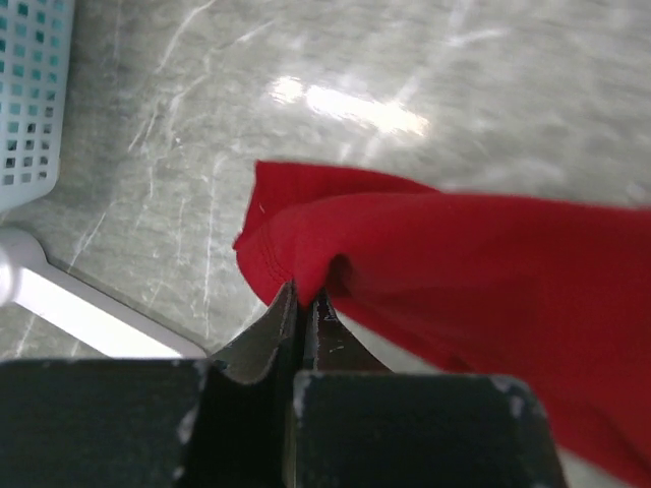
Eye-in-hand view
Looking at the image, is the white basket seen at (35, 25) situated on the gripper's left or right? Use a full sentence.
The lateral correction needed for the white basket seen at (35, 25) is to the left.

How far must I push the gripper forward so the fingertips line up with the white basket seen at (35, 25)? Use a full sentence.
The along-axis distance from the fingertips to the white basket seen at (35, 25) works out to 15.3 centimetres.

